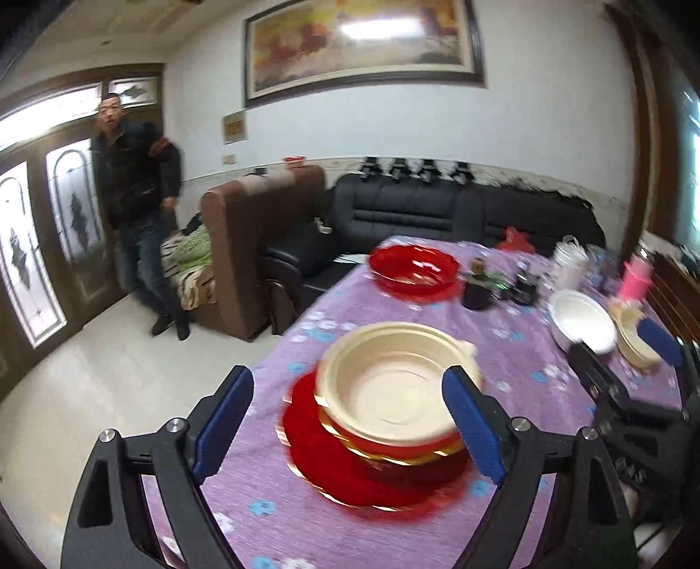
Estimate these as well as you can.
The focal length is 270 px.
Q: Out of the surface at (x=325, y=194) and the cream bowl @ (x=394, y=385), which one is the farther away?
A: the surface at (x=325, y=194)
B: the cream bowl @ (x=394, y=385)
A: A
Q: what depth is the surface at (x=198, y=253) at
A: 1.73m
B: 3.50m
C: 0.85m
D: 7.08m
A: A
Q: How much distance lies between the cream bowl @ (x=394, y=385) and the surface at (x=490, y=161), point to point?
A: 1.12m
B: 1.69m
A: B
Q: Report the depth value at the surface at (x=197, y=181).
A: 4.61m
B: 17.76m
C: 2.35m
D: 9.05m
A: C
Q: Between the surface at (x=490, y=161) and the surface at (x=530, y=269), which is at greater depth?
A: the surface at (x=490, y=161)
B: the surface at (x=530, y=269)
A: A
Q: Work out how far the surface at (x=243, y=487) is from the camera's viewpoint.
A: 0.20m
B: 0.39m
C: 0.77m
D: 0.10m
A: A
